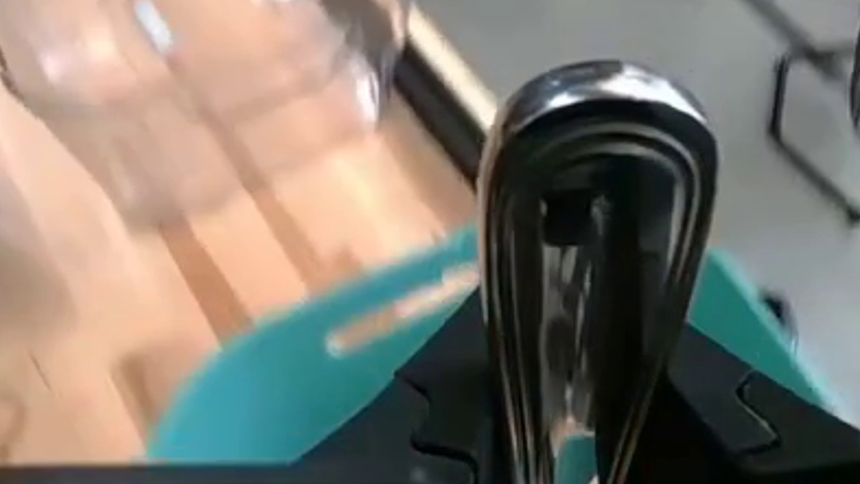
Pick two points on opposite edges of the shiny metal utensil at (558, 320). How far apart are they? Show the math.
Physical span ≈ 2.0 cm
Opposite edges: (486, 320), (683, 320)
Span in the image = 683 − 486 = 197 px
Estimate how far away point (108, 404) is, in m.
0.291
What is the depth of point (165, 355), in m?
0.305
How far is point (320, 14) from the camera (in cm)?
41.3
